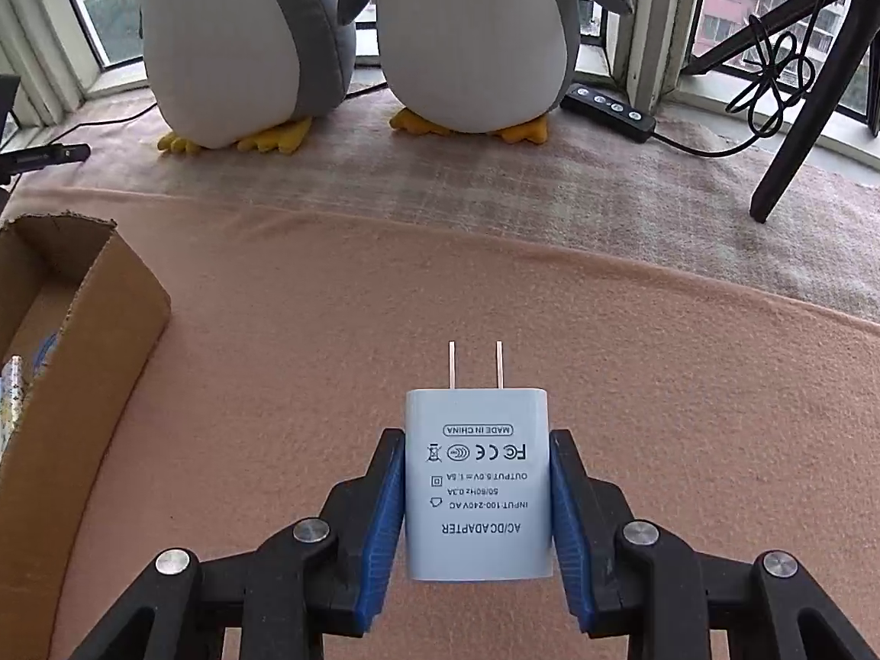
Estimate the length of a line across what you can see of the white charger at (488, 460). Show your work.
Physical size ≈ 3.4 cm
Edges: (405, 463), (548, 459)
Size in the image = sqrt((548 - 405)^2 + (463 - 459)^2) = 143 px
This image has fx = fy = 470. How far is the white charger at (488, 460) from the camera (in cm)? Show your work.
Distance from the camera = focal length * physical size / size in the image = 470 * 3.4 / 143 = 11.2 cm
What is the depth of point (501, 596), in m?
0.152
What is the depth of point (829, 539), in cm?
14.6
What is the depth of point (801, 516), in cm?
15.5
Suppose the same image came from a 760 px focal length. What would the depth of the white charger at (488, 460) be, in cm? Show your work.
Distance from the camera = focal length * physical size / size in the image = 760 * 3.4 / 143 = 18.1 cm
